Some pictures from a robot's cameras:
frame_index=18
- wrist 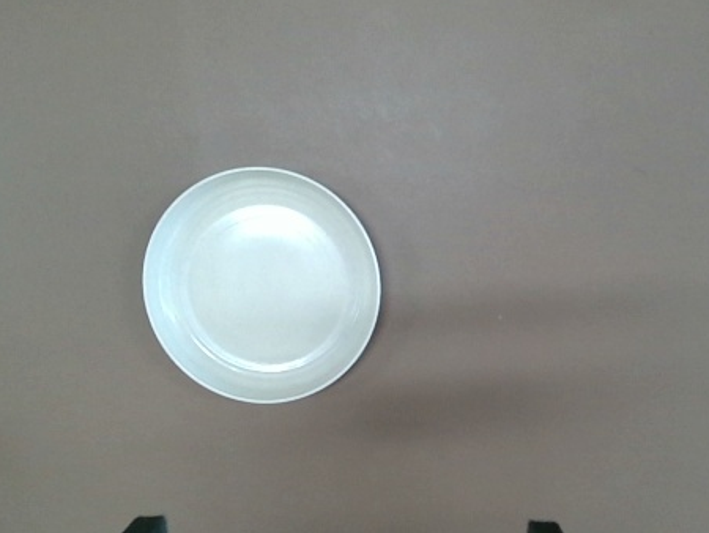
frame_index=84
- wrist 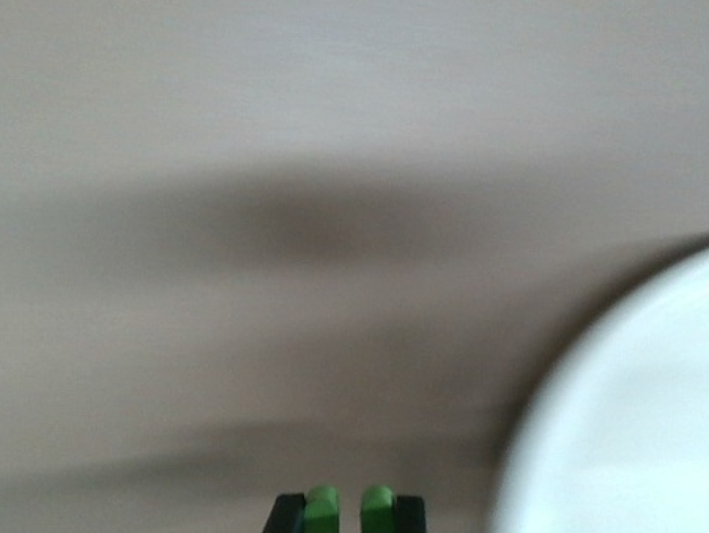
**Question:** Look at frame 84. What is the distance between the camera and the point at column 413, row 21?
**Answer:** 18.3 cm.

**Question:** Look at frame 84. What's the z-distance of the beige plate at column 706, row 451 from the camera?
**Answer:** 20.0 cm.

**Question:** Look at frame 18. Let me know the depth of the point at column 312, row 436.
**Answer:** 54.7 cm.

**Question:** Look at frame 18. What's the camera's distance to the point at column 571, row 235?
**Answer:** 51.0 cm.

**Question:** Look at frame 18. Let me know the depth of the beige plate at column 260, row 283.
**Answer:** 53.4 cm.

